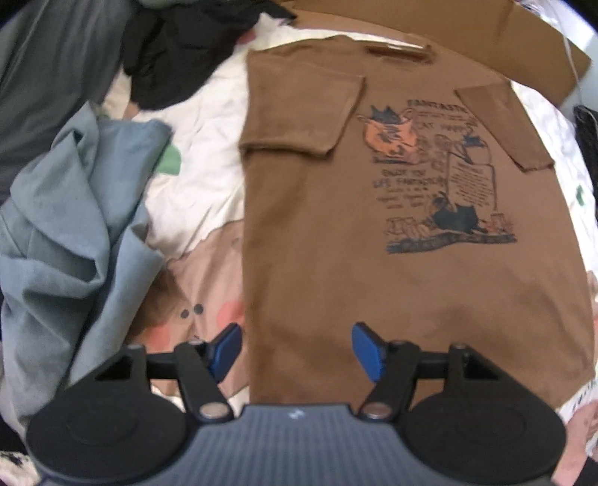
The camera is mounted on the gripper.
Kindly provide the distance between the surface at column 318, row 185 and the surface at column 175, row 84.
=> Straight line: 28.8 centimetres.
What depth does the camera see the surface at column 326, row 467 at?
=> The camera is 4.4 centimetres from the surface at column 326, row 467.
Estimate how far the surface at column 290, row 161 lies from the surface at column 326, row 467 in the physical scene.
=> I get 32.0 centimetres.
